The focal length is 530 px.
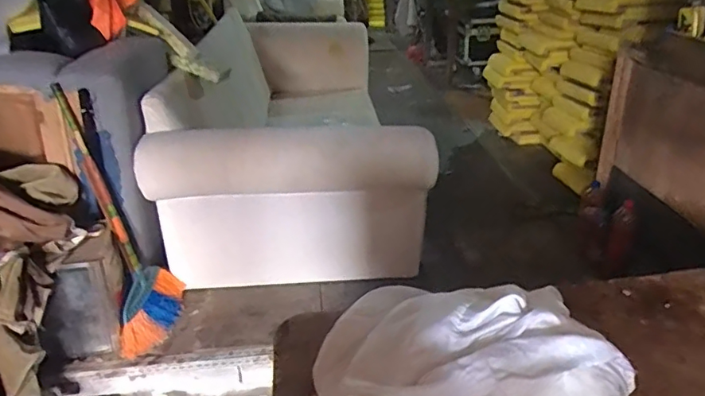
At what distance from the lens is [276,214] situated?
1.846 m

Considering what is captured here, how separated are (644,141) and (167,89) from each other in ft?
5.737

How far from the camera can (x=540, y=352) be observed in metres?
0.622

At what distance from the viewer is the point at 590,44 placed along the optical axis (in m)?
2.548

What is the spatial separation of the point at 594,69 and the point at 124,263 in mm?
2220

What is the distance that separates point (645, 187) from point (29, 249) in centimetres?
201.5

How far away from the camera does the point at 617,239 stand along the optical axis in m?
1.817

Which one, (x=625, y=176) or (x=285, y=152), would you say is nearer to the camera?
(x=285, y=152)

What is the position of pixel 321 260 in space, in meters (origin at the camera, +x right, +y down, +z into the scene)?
(-0.113, 0.229, 1.944)

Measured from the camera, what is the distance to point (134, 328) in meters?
1.766

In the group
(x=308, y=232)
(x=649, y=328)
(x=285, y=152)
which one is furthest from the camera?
(x=308, y=232)

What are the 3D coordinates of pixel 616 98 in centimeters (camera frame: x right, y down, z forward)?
(100.3, -38.0, 201.2)

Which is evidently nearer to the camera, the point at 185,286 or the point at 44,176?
the point at 44,176

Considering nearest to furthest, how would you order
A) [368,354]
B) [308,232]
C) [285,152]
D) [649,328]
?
[368,354], [649,328], [285,152], [308,232]

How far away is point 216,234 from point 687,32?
5.352 ft

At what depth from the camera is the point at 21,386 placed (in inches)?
57.43

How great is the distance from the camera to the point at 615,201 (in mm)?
1972

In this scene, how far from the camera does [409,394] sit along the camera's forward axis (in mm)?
633

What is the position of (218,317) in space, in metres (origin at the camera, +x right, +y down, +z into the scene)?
(-0.480, 0.429, 1.896)

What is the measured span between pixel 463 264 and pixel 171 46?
4.727ft

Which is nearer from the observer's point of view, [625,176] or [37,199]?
[37,199]

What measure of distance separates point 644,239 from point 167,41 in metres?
1.869

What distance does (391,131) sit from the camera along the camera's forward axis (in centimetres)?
158.9
